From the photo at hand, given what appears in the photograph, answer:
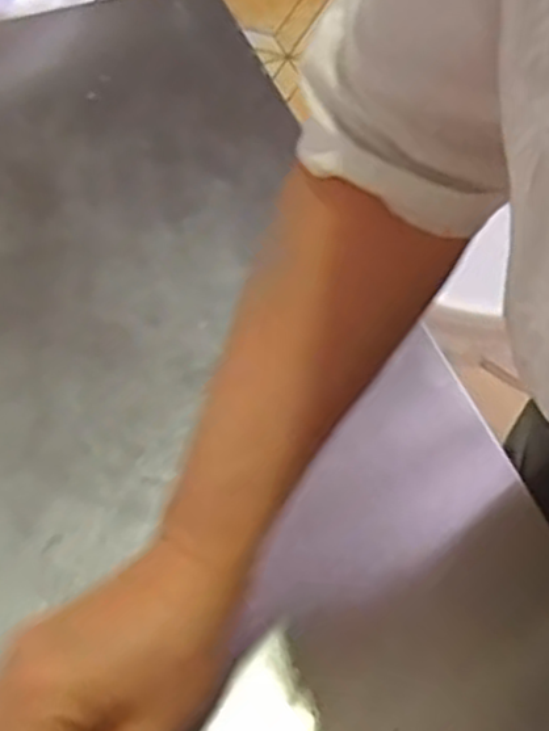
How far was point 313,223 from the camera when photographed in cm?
40.7

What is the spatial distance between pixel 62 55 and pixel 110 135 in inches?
5.17

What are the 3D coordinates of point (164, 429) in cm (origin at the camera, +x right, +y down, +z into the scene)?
(-6.1, 3.4, 54.9)

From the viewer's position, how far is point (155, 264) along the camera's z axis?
0.62m

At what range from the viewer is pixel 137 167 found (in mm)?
673

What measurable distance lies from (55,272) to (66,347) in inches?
2.40

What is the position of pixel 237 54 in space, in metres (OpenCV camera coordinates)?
(-0.030, -0.245, 0.731)

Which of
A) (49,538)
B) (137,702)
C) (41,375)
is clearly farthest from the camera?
(41,375)

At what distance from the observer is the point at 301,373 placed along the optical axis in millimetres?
411

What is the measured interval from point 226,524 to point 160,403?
0.528ft

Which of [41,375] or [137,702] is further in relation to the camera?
[41,375]

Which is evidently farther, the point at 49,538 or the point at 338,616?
the point at 338,616

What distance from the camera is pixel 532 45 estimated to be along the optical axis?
0.27 m

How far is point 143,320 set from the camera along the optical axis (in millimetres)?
593

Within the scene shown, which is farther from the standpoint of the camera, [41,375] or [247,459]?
[41,375]

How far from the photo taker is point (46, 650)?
395mm

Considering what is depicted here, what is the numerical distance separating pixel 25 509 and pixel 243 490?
0.553 ft

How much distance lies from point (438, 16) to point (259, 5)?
180.5cm

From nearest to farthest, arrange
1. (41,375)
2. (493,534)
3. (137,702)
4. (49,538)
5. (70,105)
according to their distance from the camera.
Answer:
1. (137,702)
2. (49,538)
3. (41,375)
4. (493,534)
5. (70,105)

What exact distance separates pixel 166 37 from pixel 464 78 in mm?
477

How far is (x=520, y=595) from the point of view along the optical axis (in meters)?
0.60

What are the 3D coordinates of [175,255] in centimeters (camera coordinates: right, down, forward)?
(-6.5, -7.3, 62.6)

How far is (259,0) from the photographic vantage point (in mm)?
2002
